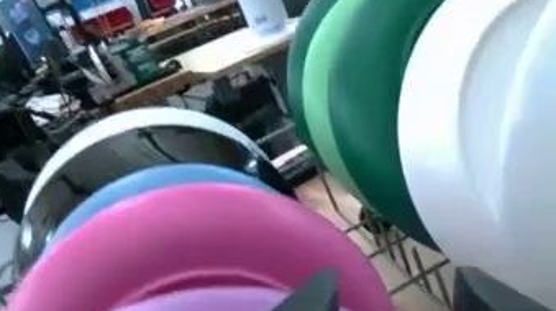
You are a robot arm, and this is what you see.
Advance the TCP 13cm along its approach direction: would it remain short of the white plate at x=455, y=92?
Yes
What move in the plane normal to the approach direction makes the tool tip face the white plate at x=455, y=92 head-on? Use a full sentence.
To center the white plate at x=455, y=92 on the tool axis, the gripper moves 4.0cm right and 1.7cm up.
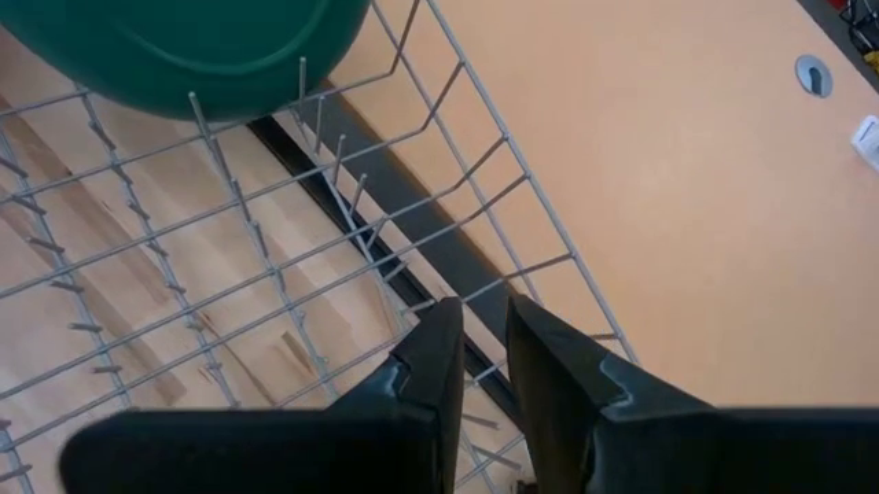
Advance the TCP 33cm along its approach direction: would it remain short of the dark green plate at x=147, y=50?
No
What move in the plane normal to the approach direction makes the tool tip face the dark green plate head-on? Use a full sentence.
To center the dark green plate on the tool axis, the gripper moves 18.9cm left and 7.4cm up.
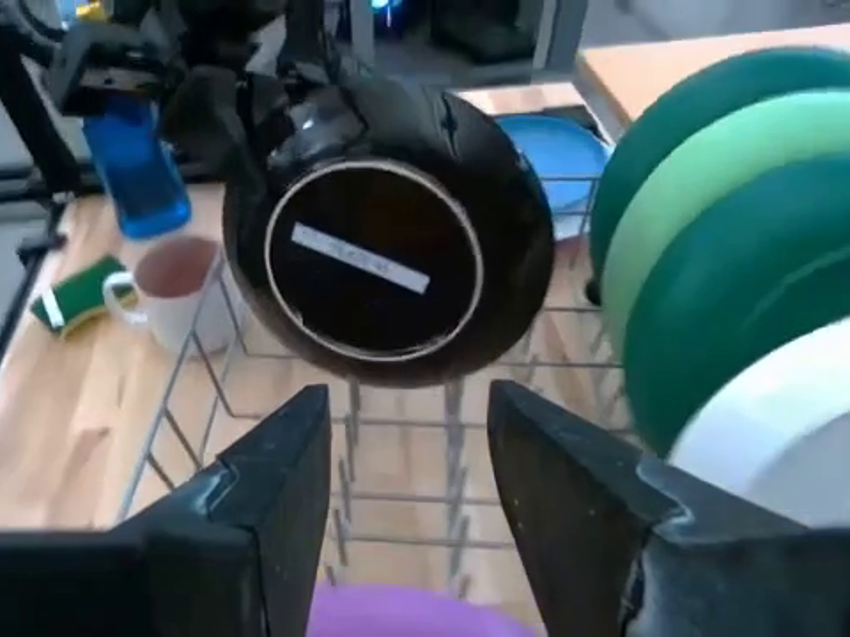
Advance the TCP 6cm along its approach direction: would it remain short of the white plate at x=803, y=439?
Yes
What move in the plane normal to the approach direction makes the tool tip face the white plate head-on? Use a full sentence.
To center the white plate on the tool axis, the gripper moves 20.2cm right and 9.6cm down.
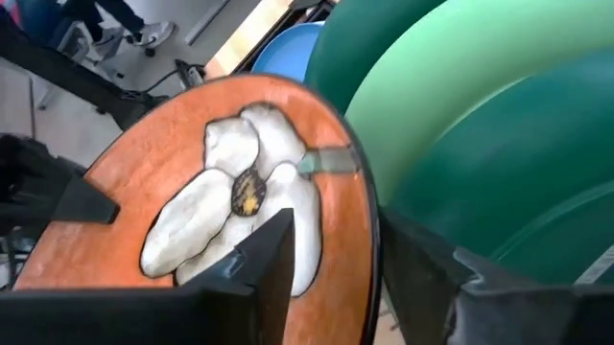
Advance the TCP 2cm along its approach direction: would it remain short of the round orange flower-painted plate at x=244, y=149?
Yes
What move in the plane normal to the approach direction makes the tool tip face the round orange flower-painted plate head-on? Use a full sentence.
To center the round orange flower-painted plate on the tool axis, the gripper moves 4.2cm left and 1.1cm up.
